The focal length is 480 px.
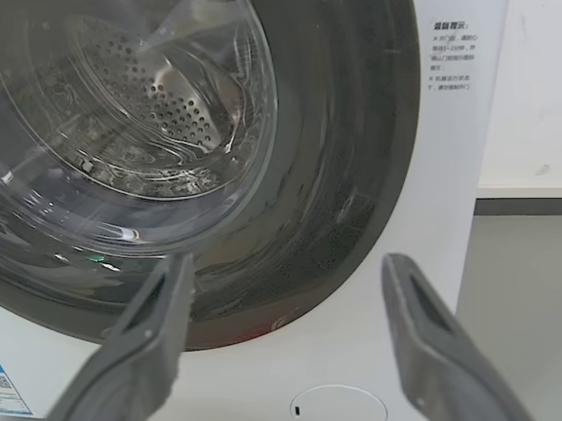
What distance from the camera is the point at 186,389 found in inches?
22.83

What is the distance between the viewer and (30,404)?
0.650 metres

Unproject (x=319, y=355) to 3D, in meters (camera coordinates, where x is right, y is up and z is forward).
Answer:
(0.041, -0.158, 0.520)

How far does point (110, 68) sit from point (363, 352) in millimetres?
375

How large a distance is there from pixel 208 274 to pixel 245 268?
3.9 cm

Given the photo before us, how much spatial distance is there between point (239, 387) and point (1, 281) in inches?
11.29

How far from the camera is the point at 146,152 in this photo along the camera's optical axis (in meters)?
0.475

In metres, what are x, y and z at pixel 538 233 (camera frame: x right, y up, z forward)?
(0.536, -0.047, 1.005)

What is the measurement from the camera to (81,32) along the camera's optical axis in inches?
16.45

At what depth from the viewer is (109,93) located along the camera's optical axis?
44.8 centimetres

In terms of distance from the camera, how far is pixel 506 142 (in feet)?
3.328

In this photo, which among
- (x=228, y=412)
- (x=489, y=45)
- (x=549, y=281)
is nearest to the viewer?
(x=489, y=45)

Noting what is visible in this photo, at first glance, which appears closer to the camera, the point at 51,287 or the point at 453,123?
the point at 453,123

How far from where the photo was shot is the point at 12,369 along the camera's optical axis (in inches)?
24.04

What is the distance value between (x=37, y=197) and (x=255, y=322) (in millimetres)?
246

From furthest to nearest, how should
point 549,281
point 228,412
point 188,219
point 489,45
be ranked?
point 549,281
point 228,412
point 188,219
point 489,45

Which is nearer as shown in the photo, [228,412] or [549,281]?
[228,412]

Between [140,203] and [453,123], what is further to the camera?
[140,203]

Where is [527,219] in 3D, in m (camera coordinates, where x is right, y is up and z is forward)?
(0.536, -0.020, 1.053)

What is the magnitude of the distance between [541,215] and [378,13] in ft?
3.075

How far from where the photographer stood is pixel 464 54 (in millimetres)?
340

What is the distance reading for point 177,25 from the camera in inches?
15.78

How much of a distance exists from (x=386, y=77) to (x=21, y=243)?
37.4cm
